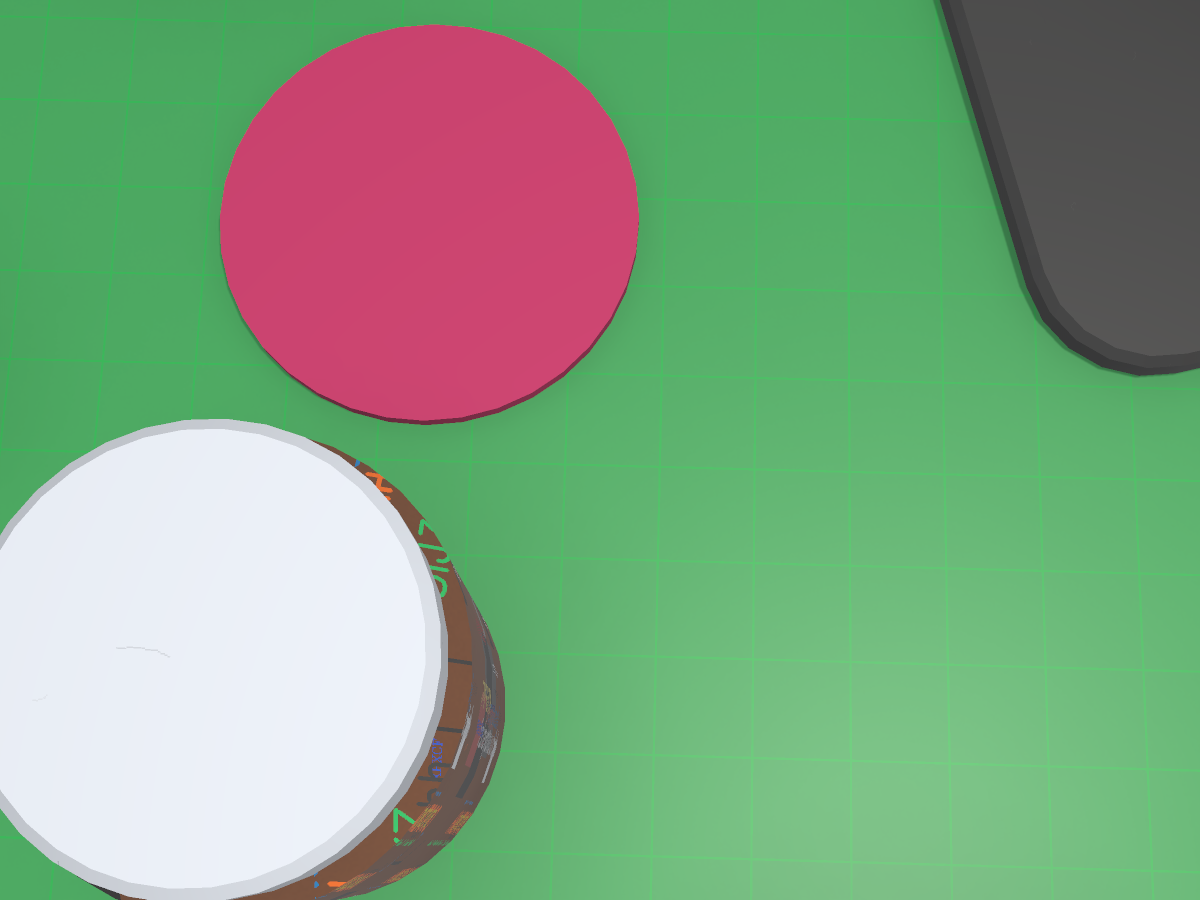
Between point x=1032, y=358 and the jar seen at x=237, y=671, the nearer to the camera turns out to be the jar seen at x=237, y=671.
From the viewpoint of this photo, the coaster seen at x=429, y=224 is 36.7 cm away.
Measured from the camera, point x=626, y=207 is 36.7 cm away.
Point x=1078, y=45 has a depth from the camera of 36.9 cm.
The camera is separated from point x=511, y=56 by 37.5 cm.
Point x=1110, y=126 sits 36.4 cm from the camera.
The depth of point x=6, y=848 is 34.2 cm.
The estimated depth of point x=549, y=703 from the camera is 34.7 cm.
